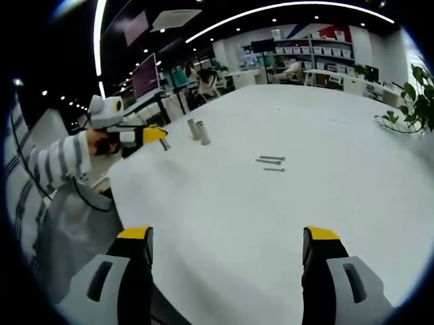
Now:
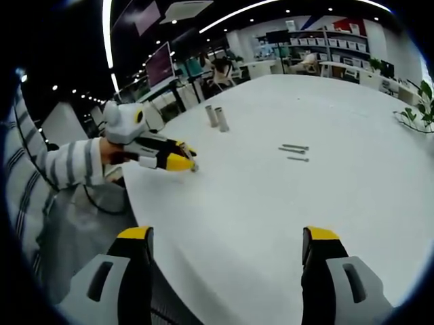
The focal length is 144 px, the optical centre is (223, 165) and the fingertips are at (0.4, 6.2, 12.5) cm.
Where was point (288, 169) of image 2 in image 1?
[267, 179]
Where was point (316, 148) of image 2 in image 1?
[293, 158]
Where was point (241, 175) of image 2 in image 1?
[221, 186]
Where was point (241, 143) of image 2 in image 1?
[221, 155]
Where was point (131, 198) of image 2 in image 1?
[119, 209]
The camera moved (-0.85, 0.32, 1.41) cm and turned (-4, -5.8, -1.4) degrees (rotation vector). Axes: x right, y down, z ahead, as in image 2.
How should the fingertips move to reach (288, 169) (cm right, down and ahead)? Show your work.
In image 1: (267, 179)
Lens distortion: small
With the camera's turn undone = (267, 179) rotated by (4, 5.8, 1.4) degrees = (283, 171)
Disparity in x = 283 - 288 = -5 px, too small to triangulate
Depth: about 21.6 cm
Right of the camera: about 10.4 cm
Down from the camera: about 0.7 cm
From the fingertips = (right, down, depth) - fingertips = (10.4, 0.7, 21.6) - (0.4, 6.2, 12.5) = (10.0, -5.5, 9.1) cm
Would the fingertips close on that exact spot? no
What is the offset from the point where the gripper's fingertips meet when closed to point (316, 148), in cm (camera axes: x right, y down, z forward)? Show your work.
In image 1: (293, 158)
Lens distortion: too large to triangulate
Depth: about 23.1 cm
Right of the camera: about 17.5 cm
Down from the camera: about -3.3 cm
From the fingertips = (right, down, depth) - fingertips = (17.5, -3.3, 23.1) - (0.4, 6.2, 12.5) = (17.1, -9.5, 10.6) cm
Would the fingertips close on that exact spot? no
